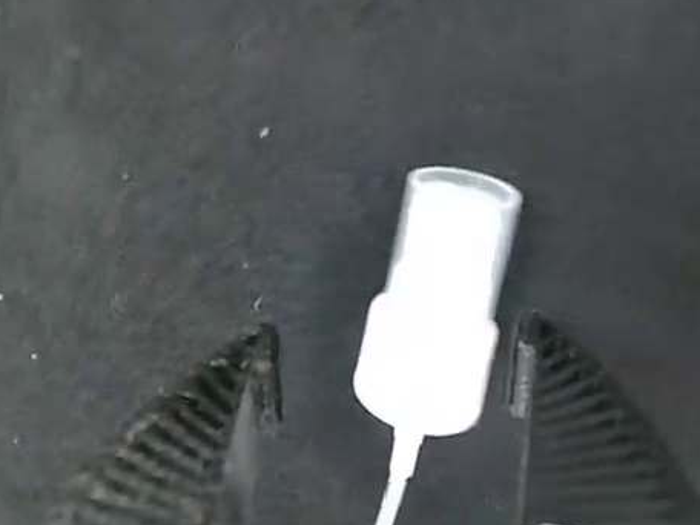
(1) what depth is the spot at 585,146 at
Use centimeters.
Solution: 11.9 cm
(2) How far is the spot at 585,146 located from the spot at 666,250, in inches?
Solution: 1.0 in
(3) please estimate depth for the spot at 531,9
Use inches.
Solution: 4.3 in
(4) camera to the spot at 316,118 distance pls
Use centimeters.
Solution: 11.8 cm
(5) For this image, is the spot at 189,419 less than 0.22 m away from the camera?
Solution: Yep
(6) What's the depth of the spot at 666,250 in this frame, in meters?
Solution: 0.127 m
